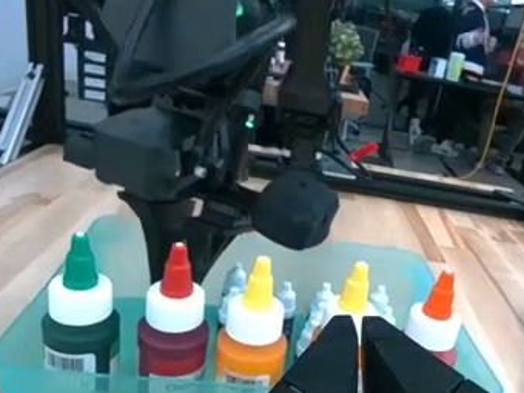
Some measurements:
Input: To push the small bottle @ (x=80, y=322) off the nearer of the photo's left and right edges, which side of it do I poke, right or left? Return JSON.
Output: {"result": "right"}
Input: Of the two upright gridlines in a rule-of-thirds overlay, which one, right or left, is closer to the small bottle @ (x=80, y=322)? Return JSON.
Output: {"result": "left"}
